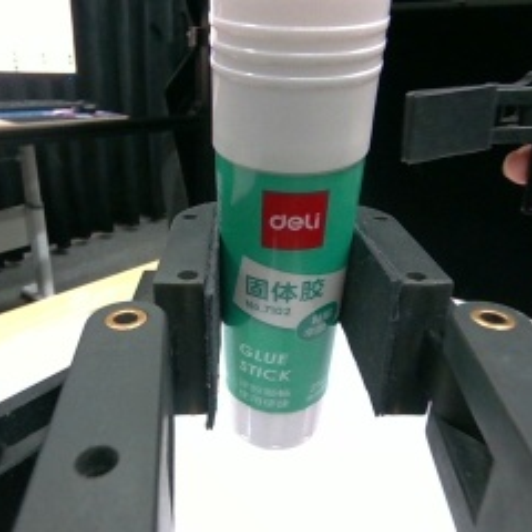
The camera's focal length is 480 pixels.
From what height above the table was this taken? 21.0 cm.
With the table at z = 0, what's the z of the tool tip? 17.1 cm.
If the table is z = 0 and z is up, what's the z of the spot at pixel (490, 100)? 20.9 cm.
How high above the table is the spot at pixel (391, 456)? 0.0 cm.
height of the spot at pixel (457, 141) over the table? 19.5 cm.
